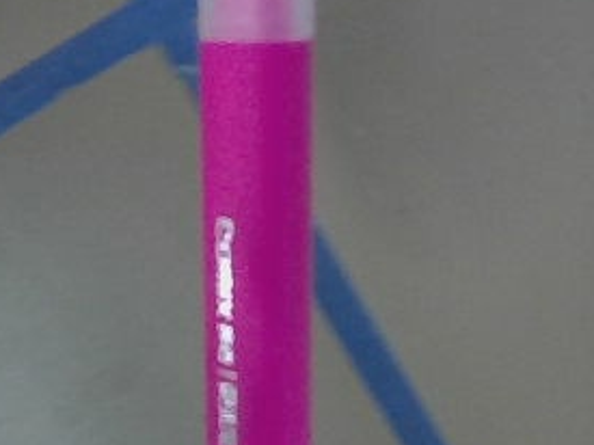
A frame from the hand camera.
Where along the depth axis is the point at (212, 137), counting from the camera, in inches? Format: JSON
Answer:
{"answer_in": 5.2}
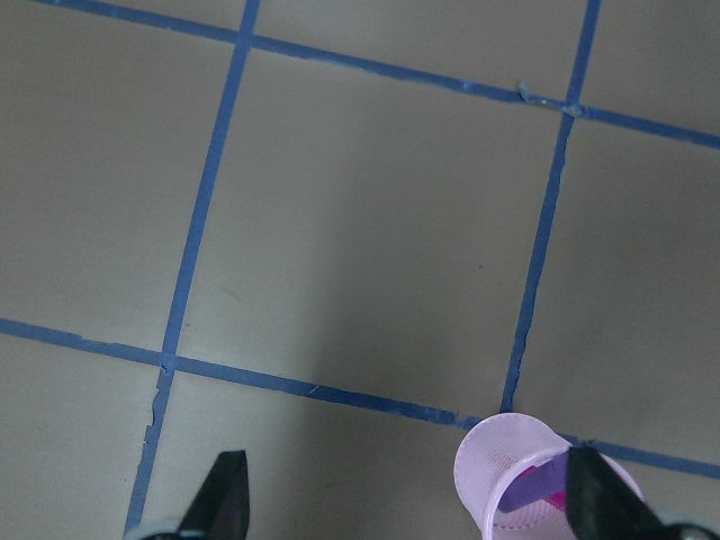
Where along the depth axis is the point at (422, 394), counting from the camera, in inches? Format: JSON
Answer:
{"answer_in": 14.7}
